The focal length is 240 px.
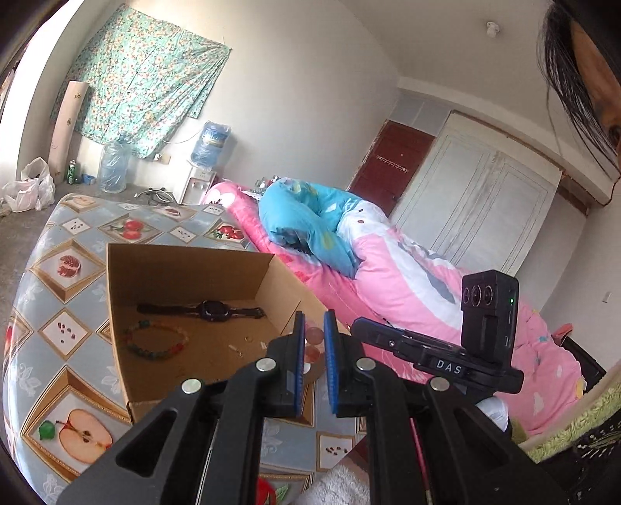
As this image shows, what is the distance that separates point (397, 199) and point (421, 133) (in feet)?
3.259

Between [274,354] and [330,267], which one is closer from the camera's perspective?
[274,354]

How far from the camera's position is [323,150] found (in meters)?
2.578

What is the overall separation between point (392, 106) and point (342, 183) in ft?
4.709

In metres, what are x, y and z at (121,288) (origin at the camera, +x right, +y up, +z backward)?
(-0.273, -0.039, -0.264)

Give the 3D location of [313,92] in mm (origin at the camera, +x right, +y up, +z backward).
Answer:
(24, 1753, -2028)

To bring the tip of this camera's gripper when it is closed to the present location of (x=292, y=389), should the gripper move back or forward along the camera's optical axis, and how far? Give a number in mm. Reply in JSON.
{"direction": "back", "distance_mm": 61}

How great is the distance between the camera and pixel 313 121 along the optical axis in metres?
2.266

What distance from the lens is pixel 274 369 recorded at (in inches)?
2.93

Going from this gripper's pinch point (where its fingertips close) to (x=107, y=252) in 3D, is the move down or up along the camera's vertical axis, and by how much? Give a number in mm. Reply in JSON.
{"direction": "up", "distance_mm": 46}

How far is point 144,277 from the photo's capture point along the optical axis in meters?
0.285

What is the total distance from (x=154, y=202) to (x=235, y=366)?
184.0 centimetres

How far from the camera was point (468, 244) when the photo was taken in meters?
2.230

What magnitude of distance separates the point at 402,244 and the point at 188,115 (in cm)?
192.4

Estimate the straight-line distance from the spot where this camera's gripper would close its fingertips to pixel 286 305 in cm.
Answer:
29.1

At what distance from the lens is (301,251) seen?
0.762 m

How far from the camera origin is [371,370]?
2.92 inches

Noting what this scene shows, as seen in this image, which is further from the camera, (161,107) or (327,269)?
(161,107)

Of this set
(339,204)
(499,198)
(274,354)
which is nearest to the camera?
(274,354)

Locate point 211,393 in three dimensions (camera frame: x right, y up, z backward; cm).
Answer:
(-3.4, -4.4, -6.7)

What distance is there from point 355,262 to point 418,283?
0.718ft

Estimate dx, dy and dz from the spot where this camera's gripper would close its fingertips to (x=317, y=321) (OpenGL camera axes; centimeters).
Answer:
(1.1, -5.9, -23.8)

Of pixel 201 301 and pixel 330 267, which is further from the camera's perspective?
pixel 330 267

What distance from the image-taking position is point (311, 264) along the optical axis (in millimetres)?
699

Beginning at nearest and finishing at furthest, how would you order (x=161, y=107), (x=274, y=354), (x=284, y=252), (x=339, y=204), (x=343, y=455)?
(x=274, y=354) → (x=343, y=455) → (x=284, y=252) → (x=339, y=204) → (x=161, y=107)

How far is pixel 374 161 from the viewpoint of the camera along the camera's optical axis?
2.971 meters

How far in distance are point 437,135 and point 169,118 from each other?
9.725ft
